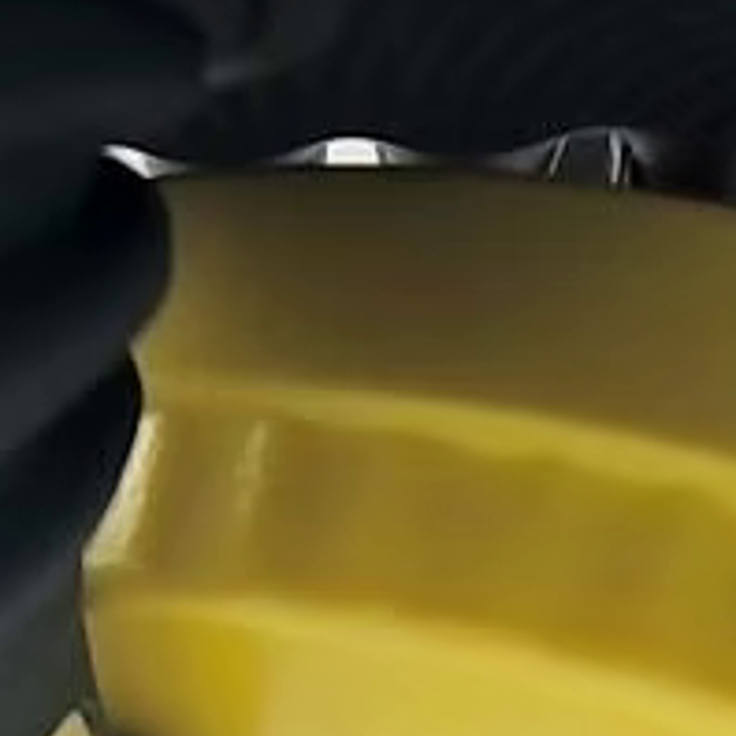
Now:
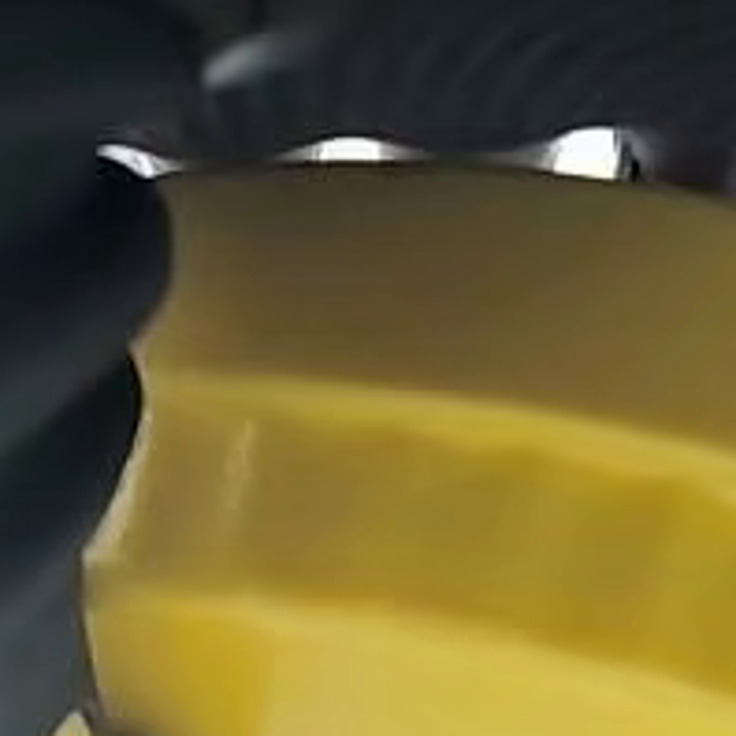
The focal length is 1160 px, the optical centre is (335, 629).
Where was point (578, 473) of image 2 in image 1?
moved
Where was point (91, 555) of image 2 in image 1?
moved
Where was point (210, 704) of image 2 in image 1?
moved
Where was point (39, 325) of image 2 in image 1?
on the gripper
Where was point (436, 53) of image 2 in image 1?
on the gripper
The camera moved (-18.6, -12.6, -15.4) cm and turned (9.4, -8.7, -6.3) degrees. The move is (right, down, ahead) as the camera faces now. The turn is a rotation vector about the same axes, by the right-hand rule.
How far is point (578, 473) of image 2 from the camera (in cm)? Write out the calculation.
Same point in image 1: it moved, so can't triangulate
Depth by eye ≈ 7.7 cm
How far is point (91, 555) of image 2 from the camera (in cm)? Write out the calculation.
Same point in image 1: it moved, so can't triangulate
Depth by eye ≈ 8.8 cm
